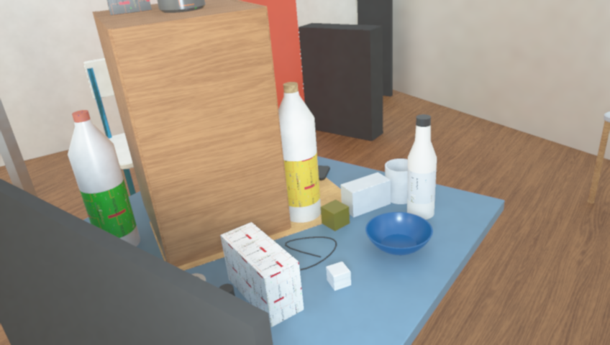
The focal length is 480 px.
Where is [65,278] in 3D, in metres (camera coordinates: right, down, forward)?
(-0.331, 0.146, 0.657)

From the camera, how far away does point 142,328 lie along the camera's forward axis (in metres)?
0.555

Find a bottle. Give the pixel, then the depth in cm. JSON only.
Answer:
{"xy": [101, 180], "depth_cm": 95.2}

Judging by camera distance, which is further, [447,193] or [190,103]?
[447,193]

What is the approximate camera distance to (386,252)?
937 millimetres

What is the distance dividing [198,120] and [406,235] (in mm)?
485

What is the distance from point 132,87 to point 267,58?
0.247 m

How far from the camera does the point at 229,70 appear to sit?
0.868m

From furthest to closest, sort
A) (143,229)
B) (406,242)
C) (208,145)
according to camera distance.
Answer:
1. (143,229)
2. (406,242)
3. (208,145)

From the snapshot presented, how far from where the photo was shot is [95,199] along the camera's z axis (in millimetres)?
965

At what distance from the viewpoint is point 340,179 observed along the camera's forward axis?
1.262 metres

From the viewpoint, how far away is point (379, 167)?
290.9 cm

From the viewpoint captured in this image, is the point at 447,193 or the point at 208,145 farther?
the point at 447,193

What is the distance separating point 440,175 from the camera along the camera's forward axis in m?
2.754

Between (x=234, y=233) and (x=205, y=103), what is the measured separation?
24.5 cm

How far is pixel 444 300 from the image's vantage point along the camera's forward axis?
1841 mm

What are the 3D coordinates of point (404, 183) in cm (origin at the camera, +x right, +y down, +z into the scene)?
(23.0, 2.6, 110.0)

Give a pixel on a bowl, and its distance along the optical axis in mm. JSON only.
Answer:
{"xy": [398, 232], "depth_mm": 1008}

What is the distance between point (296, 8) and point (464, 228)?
2.081m
